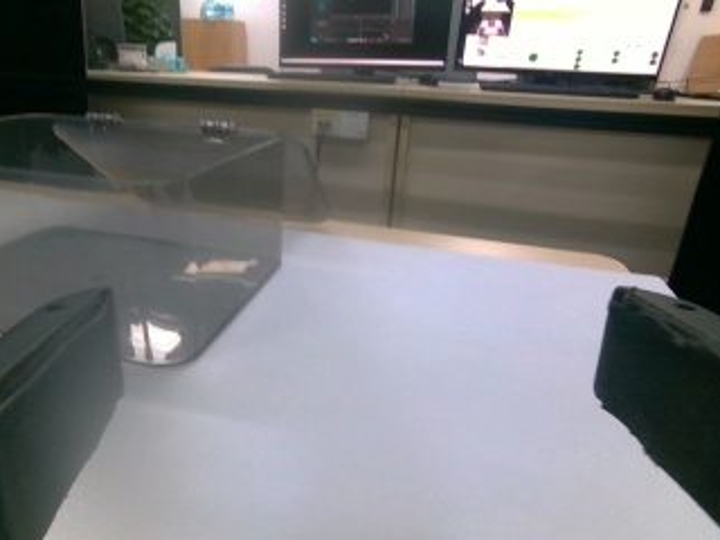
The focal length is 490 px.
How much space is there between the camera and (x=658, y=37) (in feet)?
4.92

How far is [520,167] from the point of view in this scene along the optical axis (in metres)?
1.46

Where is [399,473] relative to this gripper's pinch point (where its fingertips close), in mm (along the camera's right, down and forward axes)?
(18, 74, 83)

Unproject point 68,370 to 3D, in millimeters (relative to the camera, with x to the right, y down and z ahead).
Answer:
(-43, 15, 69)

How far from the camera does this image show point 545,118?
1.06m

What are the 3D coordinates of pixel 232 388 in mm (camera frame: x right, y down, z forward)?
(-62, 58, 235)

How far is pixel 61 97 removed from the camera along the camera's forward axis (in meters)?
1.23

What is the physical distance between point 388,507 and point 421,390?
0.237 ft

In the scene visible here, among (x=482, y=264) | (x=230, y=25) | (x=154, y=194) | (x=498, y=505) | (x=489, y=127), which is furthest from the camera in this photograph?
(x=230, y=25)

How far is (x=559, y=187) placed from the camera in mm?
1462

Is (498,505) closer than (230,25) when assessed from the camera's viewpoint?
Yes

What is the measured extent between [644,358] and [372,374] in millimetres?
180

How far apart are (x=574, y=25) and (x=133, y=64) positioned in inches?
62.02

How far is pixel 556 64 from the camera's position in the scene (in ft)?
5.19

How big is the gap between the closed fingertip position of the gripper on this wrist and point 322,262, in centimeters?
27.0

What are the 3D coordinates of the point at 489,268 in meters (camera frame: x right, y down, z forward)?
(0.098, -0.001, 0.388)

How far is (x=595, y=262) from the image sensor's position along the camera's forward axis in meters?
0.49

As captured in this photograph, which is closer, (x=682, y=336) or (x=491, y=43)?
(x=682, y=336)

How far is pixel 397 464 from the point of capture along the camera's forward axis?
0.20 m

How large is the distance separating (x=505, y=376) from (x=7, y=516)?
238 millimetres

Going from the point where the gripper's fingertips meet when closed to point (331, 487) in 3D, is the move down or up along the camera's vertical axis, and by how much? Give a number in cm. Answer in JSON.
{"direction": "down", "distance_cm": 7.7}

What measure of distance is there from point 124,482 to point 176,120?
157.0cm

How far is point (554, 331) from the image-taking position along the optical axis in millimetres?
306

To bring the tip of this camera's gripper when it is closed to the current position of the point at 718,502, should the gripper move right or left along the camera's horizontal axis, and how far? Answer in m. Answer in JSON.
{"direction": "right", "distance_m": 0.050}

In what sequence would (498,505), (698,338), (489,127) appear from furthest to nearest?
(489,127)
(498,505)
(698,338)

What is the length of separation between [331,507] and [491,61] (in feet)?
5.55
